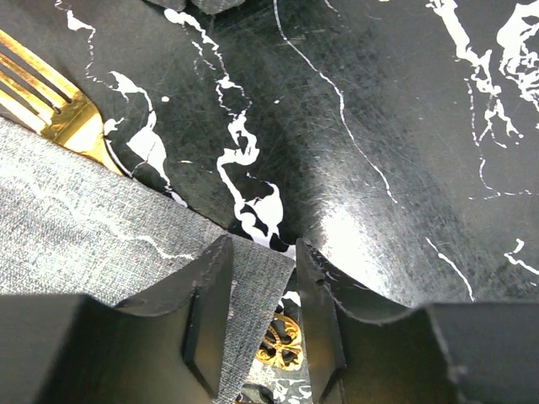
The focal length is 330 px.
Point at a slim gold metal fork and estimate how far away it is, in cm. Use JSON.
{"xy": [62, 115], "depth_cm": 14.7}
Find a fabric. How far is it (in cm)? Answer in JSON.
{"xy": [85, 231], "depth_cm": 14.5}
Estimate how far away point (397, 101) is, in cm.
14.7
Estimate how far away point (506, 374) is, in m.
0.030
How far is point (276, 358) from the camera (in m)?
0.157
